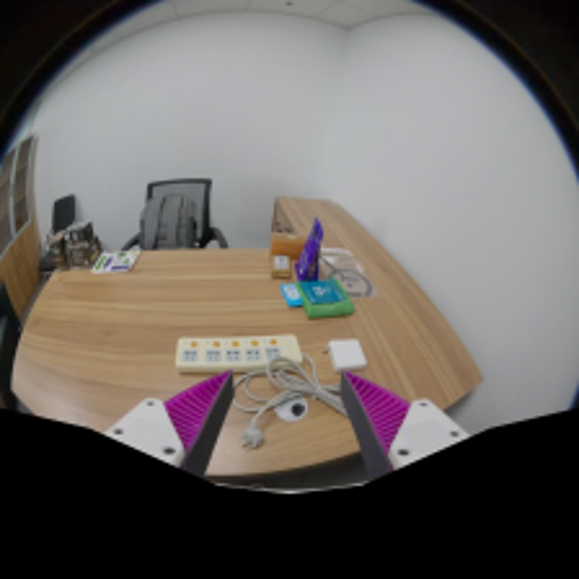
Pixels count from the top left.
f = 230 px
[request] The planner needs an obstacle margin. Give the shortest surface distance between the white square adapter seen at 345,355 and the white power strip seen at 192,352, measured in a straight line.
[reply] roughly 7.6 cm
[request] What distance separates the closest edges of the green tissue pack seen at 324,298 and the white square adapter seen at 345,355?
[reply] roughly 9.9 cm
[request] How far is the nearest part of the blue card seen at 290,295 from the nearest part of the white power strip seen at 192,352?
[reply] roughly 14.0 cm
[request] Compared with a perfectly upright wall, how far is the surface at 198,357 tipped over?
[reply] roughly 88°
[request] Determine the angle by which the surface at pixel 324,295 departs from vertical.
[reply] roughly 87°
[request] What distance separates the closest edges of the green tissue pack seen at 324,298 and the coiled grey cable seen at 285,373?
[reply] roughly 16.4 cm
